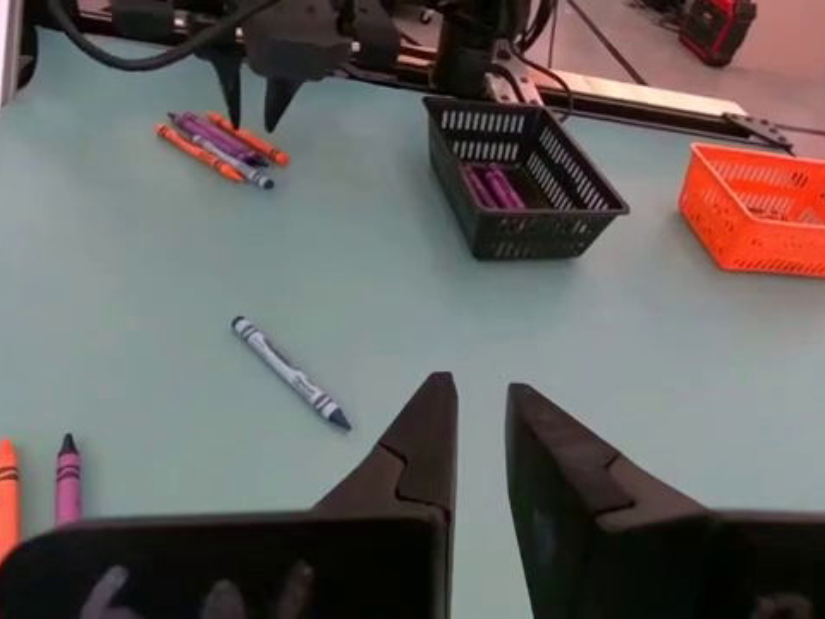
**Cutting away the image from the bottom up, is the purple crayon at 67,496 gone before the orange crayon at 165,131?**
yes

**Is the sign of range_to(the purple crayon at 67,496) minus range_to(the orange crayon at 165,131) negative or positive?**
negative

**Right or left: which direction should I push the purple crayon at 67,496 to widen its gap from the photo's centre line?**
left

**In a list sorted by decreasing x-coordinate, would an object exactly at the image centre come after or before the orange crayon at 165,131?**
before

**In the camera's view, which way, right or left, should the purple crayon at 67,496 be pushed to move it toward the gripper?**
right

